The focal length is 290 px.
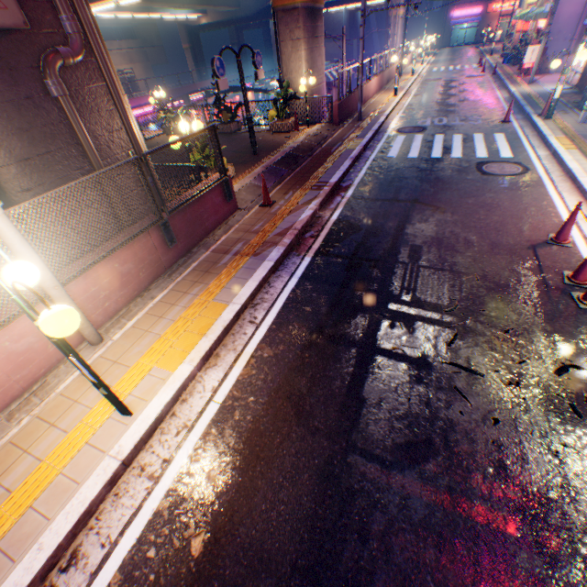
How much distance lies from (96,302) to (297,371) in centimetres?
359

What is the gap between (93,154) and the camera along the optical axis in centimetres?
560

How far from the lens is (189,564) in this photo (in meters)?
2.78

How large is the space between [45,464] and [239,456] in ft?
7.43

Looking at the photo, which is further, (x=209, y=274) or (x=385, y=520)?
(x=209, y=274)

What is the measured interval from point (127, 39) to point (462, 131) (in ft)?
198

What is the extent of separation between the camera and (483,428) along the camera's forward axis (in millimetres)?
3416

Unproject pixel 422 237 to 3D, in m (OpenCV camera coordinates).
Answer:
(2.93, -1.28, 6.68)

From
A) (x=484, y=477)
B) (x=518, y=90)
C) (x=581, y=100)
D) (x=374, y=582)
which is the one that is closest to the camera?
(x=374, y=582)

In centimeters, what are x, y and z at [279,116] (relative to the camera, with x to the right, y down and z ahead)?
(-70, -871, 1441)

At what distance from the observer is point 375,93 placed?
2133 cm

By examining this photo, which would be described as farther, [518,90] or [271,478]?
[518,90]

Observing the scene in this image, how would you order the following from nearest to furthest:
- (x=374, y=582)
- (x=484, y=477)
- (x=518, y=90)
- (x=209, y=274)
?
(x=374, y=582), (x=484, y=477), (x=209, y=274), (x=518, y=90)

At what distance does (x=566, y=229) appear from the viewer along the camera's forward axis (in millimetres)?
5762

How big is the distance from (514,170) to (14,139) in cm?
1213

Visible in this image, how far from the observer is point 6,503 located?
3152mm

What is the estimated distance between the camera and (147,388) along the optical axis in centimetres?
409

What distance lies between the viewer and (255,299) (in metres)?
5.60

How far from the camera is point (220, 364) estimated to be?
452cm

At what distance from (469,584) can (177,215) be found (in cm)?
685

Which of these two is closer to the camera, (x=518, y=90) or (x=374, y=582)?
(x=374, y=582)

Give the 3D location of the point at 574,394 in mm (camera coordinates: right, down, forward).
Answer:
(3451, 1244, 3604)

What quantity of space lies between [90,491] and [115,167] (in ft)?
14.6
